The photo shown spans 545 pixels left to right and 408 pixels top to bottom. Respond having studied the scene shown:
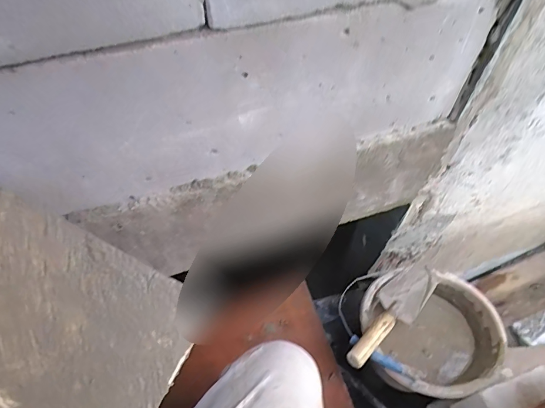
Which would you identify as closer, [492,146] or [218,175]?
[218,175]

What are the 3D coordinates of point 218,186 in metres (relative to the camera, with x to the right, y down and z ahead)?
(-0.069, -0.022, 0.500)

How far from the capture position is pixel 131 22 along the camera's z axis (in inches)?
12.30

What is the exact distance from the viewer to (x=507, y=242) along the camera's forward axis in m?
1.269

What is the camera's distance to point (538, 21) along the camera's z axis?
45.2cm

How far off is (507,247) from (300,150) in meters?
1.122

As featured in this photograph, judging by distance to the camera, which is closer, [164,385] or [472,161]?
[164,385]

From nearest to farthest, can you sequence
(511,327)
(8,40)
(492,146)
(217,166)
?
(8,40)
(217,166)
(492,146)
(511,327)

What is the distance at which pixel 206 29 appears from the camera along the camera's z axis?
34.0 cm

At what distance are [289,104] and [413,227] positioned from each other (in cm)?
53.3

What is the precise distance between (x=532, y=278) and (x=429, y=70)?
1301 mm

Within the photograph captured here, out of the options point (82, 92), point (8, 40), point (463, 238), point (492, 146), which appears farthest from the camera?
point (463, 238)

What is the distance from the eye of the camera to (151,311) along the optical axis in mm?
372

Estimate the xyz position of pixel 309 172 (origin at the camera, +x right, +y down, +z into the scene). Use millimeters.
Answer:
(54, -45, 555)

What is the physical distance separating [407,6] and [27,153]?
0.402 meters

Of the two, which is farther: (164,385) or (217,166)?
(217,166)

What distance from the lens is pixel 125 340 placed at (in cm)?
36.3

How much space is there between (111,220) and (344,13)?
1.159 ft

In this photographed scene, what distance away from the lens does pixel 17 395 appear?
337mm

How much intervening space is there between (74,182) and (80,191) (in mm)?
17

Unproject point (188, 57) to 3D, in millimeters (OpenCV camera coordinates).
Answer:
(-77, -134, 355)

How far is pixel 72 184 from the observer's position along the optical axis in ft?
1.382

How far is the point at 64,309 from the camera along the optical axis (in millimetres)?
352
